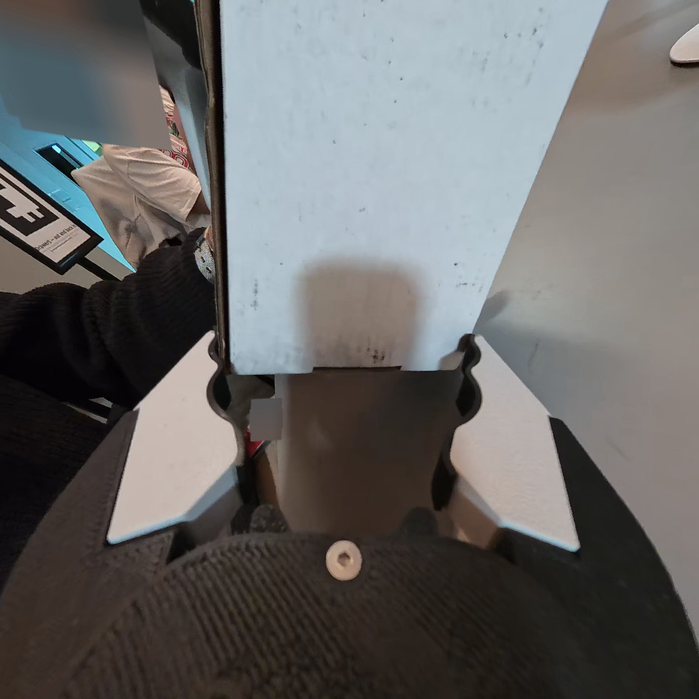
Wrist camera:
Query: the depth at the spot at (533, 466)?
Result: approx. 0.070 metres
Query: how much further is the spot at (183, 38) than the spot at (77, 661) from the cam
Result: approx. 0.034 metres
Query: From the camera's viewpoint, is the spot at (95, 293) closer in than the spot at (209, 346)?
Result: no
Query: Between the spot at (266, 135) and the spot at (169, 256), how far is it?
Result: approx. 0.274 metres
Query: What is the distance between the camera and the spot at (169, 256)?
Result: approx. 0.300 metres
